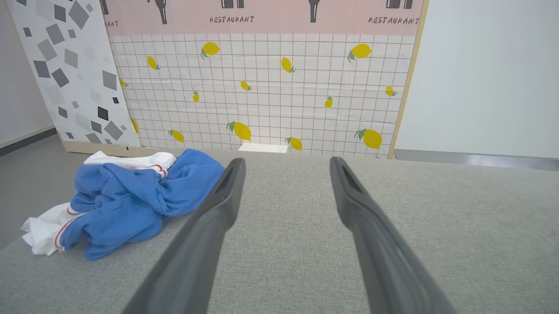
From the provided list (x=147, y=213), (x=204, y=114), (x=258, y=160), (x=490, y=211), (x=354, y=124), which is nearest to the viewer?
(x=147, y=213)

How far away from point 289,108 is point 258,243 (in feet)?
2.427

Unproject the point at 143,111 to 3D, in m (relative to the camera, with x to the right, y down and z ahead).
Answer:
(-0.665, -0.183, 1.041)

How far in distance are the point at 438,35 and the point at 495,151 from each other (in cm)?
69.8

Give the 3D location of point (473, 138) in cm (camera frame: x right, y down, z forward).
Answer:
(100.0, -5.1, 103.9)

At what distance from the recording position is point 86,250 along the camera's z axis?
0.755ft

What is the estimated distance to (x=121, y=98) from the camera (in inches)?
40.36

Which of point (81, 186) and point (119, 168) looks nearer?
point (119, 168)

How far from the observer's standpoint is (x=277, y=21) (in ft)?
2.564

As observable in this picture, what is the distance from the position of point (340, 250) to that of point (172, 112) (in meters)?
1.015

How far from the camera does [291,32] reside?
792 mm

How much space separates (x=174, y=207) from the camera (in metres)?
0.262

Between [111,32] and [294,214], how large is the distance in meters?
1.120

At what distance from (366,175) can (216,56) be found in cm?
77.0

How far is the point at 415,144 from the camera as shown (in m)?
1.096

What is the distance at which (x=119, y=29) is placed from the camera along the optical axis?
0.873 metres

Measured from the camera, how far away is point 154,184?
258 mm

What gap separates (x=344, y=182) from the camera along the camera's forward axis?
8.7cm

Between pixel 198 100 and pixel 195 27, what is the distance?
0.982 feet

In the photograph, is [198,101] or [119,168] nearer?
[119,168]

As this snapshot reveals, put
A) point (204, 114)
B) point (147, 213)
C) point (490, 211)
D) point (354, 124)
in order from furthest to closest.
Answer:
point (204, 114) > point (354, 124) > point (490, 211) > point (147, 213)

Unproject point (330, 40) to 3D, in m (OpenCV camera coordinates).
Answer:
(0.199, -0.406, 0.786)

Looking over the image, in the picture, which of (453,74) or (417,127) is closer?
(453,74)
